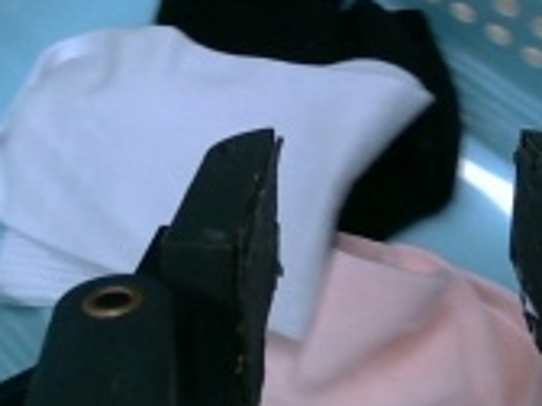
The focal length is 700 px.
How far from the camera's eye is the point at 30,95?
24.4cm

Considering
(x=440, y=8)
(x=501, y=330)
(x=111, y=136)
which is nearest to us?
(x=501, y=330)

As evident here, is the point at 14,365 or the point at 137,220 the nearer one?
the point at 137,220

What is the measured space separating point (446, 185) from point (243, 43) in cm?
8.6

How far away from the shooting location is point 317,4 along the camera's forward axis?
0.824 ft

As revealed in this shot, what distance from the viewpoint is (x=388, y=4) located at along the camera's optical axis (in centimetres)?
26.3

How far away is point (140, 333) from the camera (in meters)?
0.066

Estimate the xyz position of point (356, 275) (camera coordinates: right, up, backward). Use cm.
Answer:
(2.4, -2.0, -19.8)

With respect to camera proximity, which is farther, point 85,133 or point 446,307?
point 85,133

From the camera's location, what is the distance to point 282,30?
246 millimetres

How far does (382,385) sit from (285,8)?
0.137 meters

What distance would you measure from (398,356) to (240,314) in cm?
13.3

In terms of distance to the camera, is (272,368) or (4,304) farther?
(4,304)

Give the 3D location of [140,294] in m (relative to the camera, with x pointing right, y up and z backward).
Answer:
(-0.013, -0.009, -0.072)

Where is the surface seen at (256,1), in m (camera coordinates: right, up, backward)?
(-0.005, 0.075, -0.256)

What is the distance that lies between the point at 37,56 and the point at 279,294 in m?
0.153

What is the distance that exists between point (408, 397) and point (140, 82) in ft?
0.406

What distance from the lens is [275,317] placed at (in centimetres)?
19.9

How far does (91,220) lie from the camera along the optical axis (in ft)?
0.719

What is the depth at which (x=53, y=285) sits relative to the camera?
0.756 ft

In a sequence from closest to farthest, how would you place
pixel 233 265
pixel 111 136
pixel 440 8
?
1. pixel 233 265
2. pixel 111 136
3. pixel 440 8

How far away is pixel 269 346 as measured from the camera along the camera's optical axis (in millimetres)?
206
